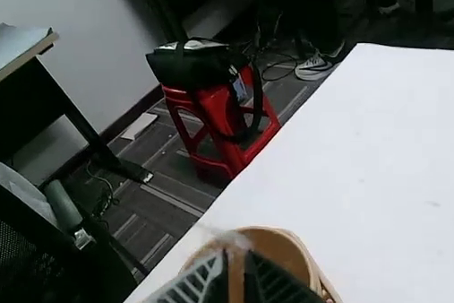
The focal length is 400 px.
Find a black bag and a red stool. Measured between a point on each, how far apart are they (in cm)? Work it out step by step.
Black bag: at (197, 64), depth: about 133.5 cm
Red stool: at (225, 114), depth: about 146.1 cm
Difference across the image: about 16.2 cm
Depth difference = 146.1 - 133.5 = 12.6 cm
Distance = sqrt(difference across the image^2 + depth difference^2) = sqrt(16.2^2 + 12.6^2) = 20.5 cm
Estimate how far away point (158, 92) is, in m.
2.32
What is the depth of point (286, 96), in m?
1.97
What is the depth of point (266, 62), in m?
2.26
